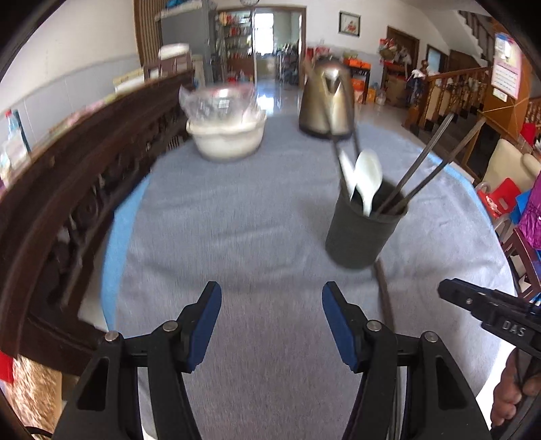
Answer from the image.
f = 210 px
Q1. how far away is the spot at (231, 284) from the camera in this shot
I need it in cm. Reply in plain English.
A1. 24.0cm, roughly.

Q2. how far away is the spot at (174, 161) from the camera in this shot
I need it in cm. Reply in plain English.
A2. 43.8cm, roughly.

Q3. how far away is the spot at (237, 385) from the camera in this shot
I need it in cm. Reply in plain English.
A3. 16.6cm, roughly.

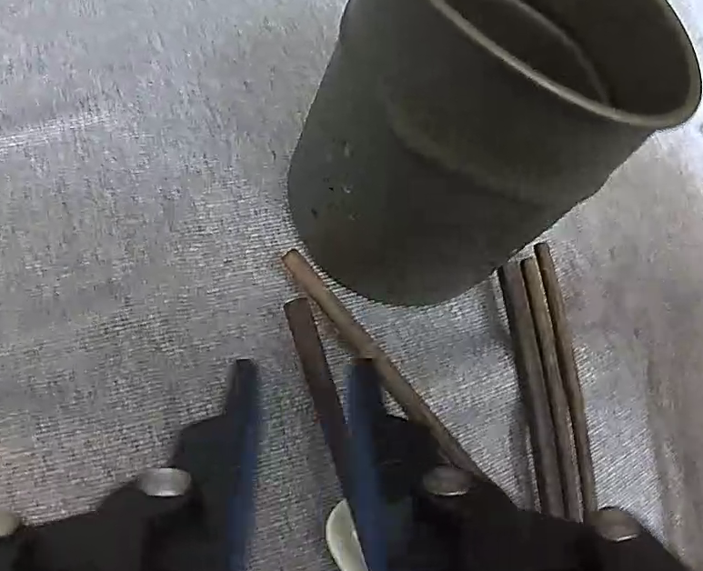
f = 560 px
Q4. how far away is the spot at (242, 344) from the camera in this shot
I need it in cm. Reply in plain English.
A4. 14.2cm, roughly.

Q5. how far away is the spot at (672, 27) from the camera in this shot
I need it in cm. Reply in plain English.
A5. 9.8cm, roughly.

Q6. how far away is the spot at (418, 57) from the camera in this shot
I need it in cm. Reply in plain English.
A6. 8.5cm, roughly.

